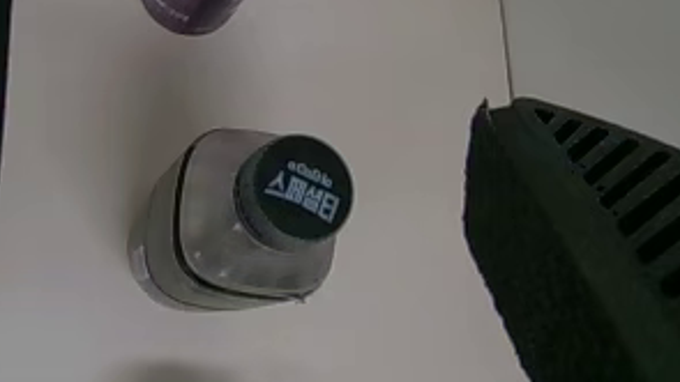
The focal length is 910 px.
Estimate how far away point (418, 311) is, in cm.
49.6
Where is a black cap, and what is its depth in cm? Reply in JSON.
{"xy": [296, 187], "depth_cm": 31.8}
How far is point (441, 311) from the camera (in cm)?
49.9
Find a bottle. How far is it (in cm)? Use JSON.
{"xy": [245, 215], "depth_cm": 31.9}
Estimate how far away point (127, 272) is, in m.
0.457
